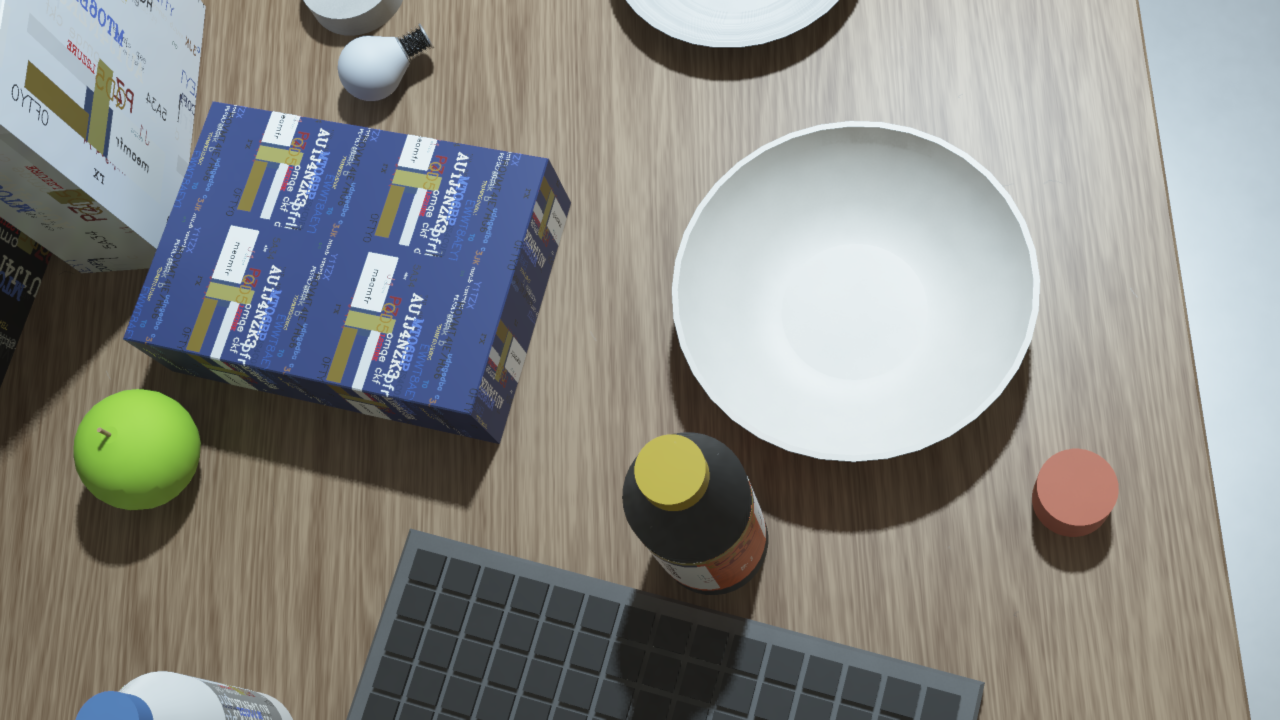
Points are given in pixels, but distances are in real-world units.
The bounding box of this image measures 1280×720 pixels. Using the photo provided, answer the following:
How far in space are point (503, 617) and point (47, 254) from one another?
365mm

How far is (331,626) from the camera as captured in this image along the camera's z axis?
0.757 meters

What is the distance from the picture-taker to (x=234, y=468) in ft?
2.609

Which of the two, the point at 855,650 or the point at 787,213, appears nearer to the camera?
the point at 855,650

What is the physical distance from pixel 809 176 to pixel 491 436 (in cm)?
21.9

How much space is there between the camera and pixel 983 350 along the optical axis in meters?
0.726

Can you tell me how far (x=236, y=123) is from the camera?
2.616 feet

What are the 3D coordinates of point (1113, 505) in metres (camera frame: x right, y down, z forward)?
(0.225, 0.069, 0.682)

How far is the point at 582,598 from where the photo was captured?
0.723 metres

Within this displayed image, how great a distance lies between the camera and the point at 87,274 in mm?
851

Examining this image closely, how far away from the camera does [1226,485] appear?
1.287 metres

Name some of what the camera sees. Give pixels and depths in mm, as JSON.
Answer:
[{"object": "box", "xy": [354, 268], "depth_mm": 756}, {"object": "bowl", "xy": [855, 291], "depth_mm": 763}]

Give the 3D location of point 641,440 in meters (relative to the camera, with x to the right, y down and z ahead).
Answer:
(0.001, 0.043, 0.761)

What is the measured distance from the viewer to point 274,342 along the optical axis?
2.463 ft

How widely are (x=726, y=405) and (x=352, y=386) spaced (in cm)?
19.2

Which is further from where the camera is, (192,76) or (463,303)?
(192,76)

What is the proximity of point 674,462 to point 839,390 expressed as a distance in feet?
0.577

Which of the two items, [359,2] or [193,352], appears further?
[359,2]
